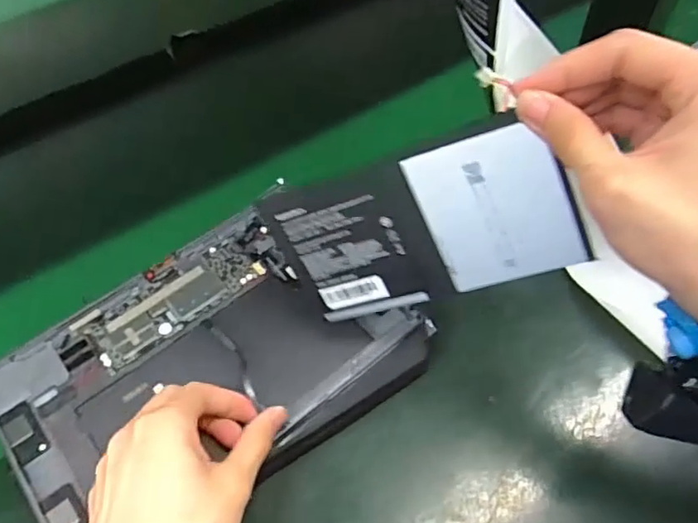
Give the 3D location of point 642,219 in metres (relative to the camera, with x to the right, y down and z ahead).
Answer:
(0.116, -0.017, 0.219)

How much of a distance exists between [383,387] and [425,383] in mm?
50

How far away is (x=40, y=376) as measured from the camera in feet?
1.305

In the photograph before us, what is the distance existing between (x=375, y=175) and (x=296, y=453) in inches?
7.31

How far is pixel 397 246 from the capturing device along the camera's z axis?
12.90 inches

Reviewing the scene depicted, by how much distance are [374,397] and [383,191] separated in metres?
0.148

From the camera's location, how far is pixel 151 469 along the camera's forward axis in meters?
0.280

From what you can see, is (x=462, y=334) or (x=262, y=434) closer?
(x=262, y=434)

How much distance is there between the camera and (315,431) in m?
0.370

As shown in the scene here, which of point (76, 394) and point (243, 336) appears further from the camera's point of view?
point (243, 336)

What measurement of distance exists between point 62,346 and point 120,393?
0.059 m

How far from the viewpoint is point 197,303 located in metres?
0.416

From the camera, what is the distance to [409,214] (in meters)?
0.314

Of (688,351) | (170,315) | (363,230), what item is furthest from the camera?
(170,315)

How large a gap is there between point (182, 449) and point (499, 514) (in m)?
0.198

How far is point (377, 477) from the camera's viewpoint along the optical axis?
388mm

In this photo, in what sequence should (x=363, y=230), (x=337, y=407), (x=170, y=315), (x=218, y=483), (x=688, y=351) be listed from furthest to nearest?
(x=170, y=315) > (x=337, y=407) > (x=363, y=230) > (x=218, y=483) > (x=688, y=351)

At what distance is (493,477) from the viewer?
369mm

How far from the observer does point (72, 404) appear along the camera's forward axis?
386 mm

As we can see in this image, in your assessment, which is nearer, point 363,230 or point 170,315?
point 363,230

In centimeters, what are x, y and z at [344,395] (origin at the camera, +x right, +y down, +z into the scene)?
(-0.2, 8.7, 37.4)

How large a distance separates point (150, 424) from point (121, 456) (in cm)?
2.0

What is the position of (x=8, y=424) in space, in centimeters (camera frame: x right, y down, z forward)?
(-21.5, 10.3, 38.0)
